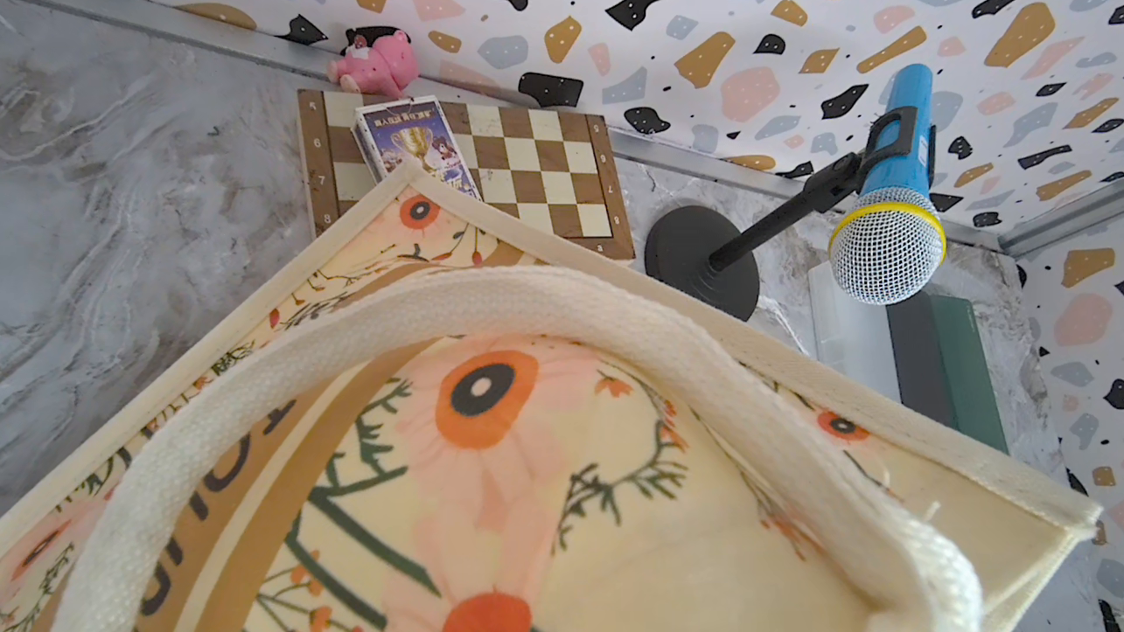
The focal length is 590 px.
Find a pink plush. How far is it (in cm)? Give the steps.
Position in the image: (377, 70)
Edges: (329, 74), (415, 61)
Apparent span = sqrt((415 - 329)^2 + (74 - 61)^2) = 87 px
True span ≈ 6.3 cm
Distance from the camera = focal length * true span / apparent span = 590 * 6.3 / 87 = 42.7 cm
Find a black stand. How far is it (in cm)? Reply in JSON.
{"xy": [698, 255], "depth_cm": 50.6}
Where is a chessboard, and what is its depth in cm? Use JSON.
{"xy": [541, 157], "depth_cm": 44.4}
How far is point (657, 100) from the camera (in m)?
0.52
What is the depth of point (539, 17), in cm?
43.8
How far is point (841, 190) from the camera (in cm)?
39.0
